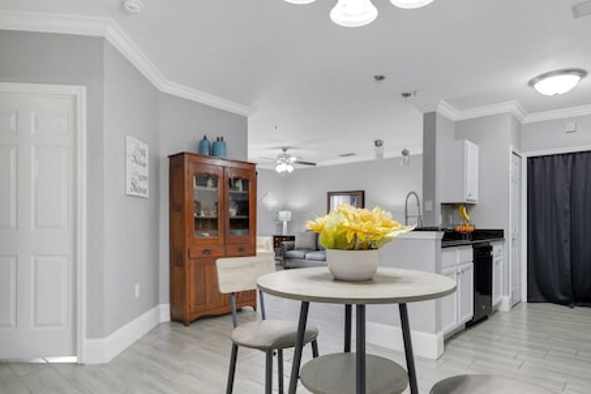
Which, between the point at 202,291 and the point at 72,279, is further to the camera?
the point at 202,291

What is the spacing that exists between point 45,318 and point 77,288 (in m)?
0.33

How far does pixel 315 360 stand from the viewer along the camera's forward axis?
139cm

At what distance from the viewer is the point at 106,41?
10.0 ft

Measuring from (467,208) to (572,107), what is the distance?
1722mm

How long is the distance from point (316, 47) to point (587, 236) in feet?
13.2

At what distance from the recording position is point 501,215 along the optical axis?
4.46m

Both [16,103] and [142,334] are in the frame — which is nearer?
[16,103]

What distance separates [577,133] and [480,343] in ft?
10.3

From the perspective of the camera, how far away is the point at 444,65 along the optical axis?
11.5ft

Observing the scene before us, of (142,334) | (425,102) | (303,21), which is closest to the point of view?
(303,21)

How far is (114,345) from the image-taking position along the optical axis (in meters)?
2.98

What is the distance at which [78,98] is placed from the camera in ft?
9.78

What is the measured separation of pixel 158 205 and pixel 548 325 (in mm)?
4276

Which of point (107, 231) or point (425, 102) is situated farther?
point (425, 102)

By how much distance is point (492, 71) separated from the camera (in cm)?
355

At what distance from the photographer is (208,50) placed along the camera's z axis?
3.40 m

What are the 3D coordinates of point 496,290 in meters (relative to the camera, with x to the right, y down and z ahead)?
(2.33, 1.08, 4.08)

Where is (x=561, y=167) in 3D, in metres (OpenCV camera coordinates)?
(3.45, -0.38, 4.62)

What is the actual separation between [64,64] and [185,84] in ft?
4.37

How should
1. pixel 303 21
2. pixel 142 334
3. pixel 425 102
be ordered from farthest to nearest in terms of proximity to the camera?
pixel 425 102, pixel 142 334, pixel 303 21

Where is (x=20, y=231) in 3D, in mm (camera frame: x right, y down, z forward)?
(-2008, 269, 2923)

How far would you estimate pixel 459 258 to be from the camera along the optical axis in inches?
127
